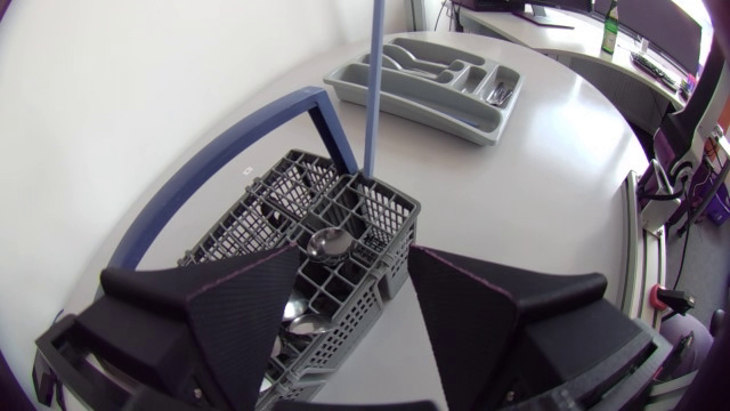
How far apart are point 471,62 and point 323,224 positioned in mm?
537

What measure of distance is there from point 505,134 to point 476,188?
14.3 centimetres

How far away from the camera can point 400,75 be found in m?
0.469

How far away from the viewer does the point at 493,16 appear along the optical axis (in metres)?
0.888

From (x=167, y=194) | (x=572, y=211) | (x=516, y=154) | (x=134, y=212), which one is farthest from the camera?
(x=134, y=212)

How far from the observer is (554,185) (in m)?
0.301

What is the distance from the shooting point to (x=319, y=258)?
0.555 ft

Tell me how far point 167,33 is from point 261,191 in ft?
1.752

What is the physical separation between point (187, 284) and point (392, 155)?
1.234ft

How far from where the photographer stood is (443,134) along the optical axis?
1.354 ft

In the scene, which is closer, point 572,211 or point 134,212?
point 572,211

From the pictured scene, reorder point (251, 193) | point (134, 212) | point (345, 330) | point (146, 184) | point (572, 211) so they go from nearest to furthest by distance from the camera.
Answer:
point (345, 330) → point (251, 193) → point (572, 211) → point (134, 212) → point (146, 184)

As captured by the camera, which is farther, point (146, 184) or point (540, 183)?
point (146, 184)

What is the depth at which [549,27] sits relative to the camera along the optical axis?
0.784 m

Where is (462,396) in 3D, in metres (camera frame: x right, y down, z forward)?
(0.033, 0.065, 0.055)

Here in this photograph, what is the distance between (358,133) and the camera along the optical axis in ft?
1.491

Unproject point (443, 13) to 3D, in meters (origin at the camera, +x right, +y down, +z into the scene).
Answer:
(0.511, -0.995, 1.182)

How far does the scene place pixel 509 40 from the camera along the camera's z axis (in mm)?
744

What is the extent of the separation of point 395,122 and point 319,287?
0.358 metres

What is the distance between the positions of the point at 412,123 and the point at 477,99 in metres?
0.126

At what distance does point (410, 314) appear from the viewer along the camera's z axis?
24.5 cm

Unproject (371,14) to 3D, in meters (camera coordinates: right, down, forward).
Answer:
(0.072, -0.729, 0.922)
